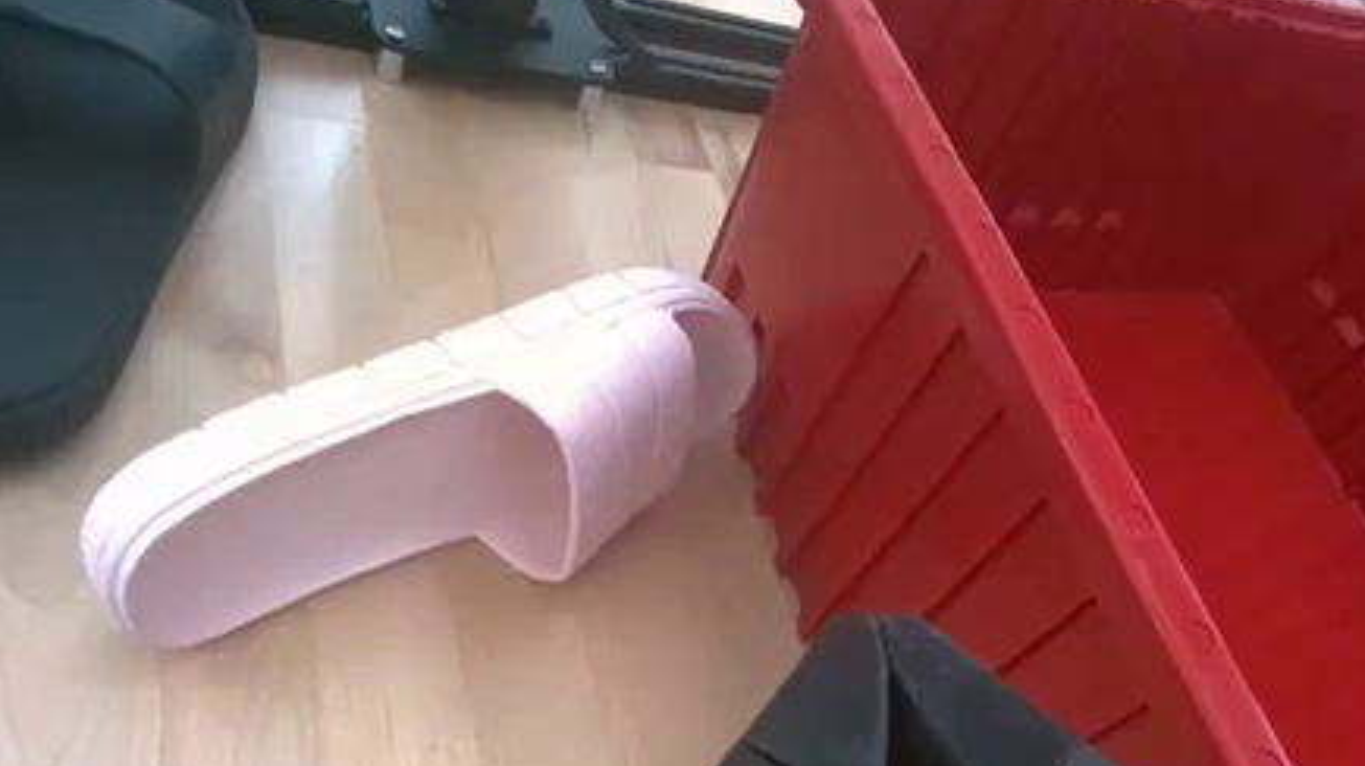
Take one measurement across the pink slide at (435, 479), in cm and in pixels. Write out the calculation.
True size ≈ 24.5 cm
Edge pixels: (108, 600), (753, 363)
Apparent size = sqrt((753 - 108)^2 + (600 - 363)^2) = 687 px
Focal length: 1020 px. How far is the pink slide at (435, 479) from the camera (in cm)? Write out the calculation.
Depth = focal length * true size / apparent size = 1020 * 24.5 / 687 = 36.4 cm
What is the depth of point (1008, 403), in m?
0.28
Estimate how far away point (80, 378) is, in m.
0.34
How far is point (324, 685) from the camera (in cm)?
34.9
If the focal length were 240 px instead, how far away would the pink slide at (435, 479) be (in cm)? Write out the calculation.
Depth = focal length * true size / apparent size = 240 * 24.5 / 687 = 8.6 cm
